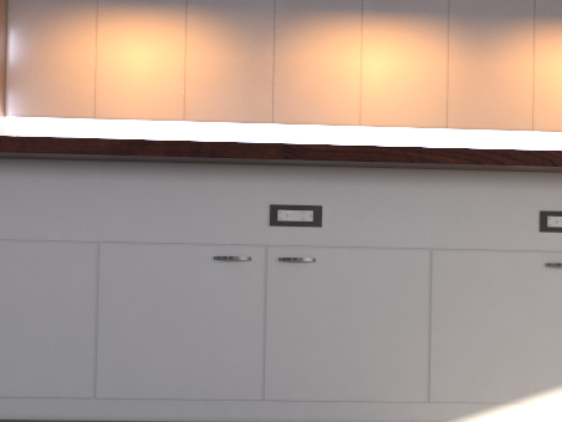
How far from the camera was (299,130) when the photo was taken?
21.1 ft

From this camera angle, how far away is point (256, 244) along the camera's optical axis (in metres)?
3.47

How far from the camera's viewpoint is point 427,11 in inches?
246

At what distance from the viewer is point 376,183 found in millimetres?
3476

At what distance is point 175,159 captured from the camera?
3459mm

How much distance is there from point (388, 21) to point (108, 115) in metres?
1.63

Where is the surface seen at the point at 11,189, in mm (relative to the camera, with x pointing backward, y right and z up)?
(-3534, -823, 60)

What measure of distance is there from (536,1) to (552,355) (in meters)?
3.31

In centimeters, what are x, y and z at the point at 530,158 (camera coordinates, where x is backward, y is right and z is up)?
(-334, 76, 16)

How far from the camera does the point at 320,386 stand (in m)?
3.42

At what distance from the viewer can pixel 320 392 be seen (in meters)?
3.41

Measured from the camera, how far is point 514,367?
3.39 metres

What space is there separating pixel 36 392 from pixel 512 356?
148 cm

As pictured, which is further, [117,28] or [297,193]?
[117,28]

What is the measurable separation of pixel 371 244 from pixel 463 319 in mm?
373

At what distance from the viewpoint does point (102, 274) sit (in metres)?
3.49

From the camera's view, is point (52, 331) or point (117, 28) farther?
point (117, 28)

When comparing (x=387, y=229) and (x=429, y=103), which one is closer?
(x=387, y=229)

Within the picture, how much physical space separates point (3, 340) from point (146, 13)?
3.20m

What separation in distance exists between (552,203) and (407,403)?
2.57 feet

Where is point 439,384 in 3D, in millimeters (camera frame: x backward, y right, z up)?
(-3397, 495, -541)
